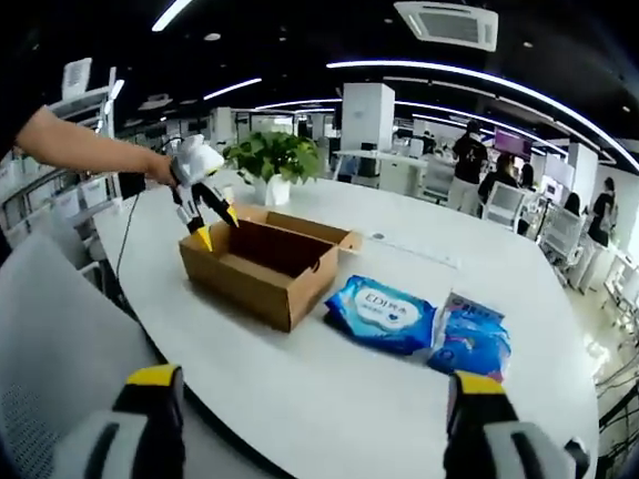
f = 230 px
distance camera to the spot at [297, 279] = 0.3 metres.
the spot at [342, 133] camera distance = 5.6 metres.
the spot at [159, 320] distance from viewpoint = 0.3 metres.
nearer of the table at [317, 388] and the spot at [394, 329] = The table at [317, 388].
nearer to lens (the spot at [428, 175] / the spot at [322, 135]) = The spot at [428, 175].
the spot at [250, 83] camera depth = 4.7 metres.
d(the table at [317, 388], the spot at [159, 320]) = 0.3 metres.
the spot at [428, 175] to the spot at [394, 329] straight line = 3.1 metres.
